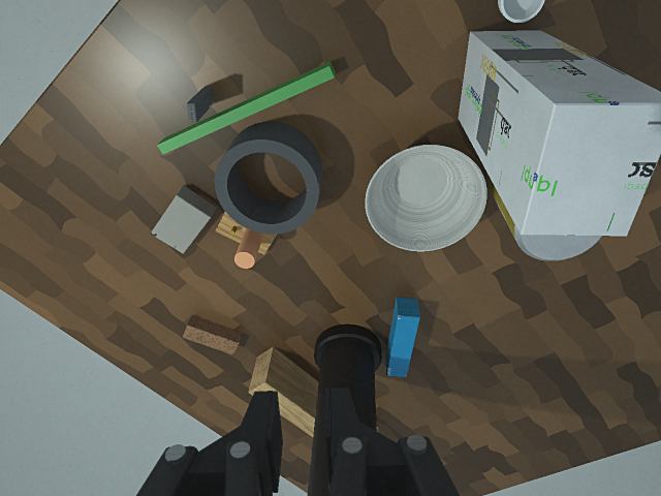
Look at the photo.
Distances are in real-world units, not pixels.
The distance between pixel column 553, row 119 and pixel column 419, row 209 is 10.2 inches.
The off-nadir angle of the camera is 35 degrees.
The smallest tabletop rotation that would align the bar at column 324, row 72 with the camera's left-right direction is 24 degrees.
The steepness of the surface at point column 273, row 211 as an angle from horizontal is 90 degrees.
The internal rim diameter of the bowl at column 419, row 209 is 4.4 inches.
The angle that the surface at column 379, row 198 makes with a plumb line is 35 degrees.
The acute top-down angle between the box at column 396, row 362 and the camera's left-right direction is 87 degrees.
